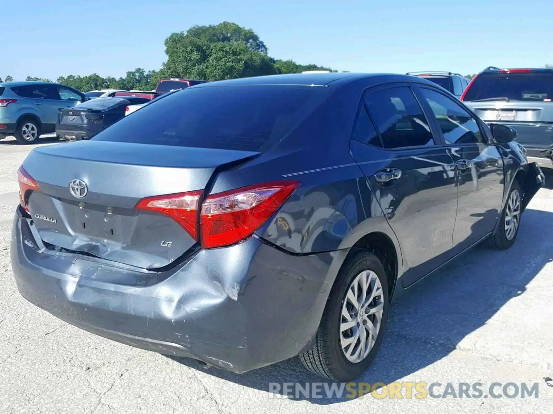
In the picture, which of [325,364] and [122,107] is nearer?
[325,364]

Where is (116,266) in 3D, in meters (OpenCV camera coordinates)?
(-0.75, 0.28, 2.49)

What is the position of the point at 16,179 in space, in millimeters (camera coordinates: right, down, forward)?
(-4613, -488, 9484)

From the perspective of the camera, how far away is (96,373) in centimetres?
300

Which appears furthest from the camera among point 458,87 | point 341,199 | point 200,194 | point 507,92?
point 458,87

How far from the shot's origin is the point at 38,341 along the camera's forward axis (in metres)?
3.36

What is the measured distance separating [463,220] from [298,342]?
205 centimetres

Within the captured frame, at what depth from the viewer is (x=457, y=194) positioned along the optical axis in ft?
12.5

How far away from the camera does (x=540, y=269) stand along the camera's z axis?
4758mm

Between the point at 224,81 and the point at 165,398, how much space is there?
7.00 ft

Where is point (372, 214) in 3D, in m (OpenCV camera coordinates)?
(0.51, 0.04, 2.86)

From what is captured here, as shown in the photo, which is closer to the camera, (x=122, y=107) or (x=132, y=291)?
(x=132, y=291)

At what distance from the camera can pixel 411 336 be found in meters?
3.48

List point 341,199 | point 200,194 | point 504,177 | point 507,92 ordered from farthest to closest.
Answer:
1. point 507,92
2. point 504,177
3. point 341,199
4. point 200,194

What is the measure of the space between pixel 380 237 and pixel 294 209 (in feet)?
2.79

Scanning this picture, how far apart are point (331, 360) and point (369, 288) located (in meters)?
0.48

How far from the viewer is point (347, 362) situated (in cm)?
282

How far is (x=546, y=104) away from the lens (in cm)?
797

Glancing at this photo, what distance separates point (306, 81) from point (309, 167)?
951mm

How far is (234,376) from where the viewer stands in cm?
299

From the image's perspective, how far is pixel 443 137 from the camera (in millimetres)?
3867

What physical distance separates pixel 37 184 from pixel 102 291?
75 centimetres

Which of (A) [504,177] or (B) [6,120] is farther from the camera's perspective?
(B) [6,120]
